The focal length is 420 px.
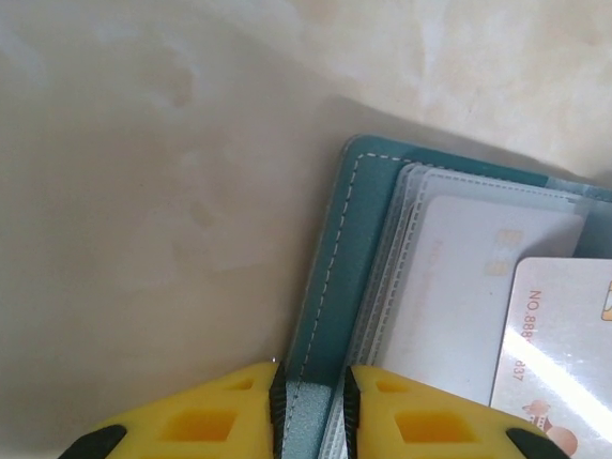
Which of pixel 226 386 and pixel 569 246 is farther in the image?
pixel 569 246

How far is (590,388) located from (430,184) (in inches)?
3.27

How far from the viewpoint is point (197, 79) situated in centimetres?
7.3

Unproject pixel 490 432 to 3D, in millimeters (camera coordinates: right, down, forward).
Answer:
(28, 30, 62)

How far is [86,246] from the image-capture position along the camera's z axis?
74 mm

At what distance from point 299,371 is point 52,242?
2.15 inches

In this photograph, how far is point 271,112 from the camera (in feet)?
0.26

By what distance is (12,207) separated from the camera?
6.8 centimetres

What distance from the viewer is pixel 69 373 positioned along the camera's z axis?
0.263 ft

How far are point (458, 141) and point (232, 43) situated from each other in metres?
0.05

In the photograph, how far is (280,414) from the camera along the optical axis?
8.6 cm

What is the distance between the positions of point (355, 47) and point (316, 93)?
0.01 metres

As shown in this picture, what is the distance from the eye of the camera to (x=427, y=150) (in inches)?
3.46

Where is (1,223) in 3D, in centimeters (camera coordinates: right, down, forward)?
(-5.0, -0.1, 6.9)

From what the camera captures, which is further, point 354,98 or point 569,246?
point 569,246

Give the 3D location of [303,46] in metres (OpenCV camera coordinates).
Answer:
(0.000, -0.034, 0.077)

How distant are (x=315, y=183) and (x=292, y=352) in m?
0.04

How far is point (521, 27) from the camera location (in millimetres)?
93

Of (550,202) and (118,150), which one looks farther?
(550,202)

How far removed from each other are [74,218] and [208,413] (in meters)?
0.04

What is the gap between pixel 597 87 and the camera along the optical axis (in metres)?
0.11
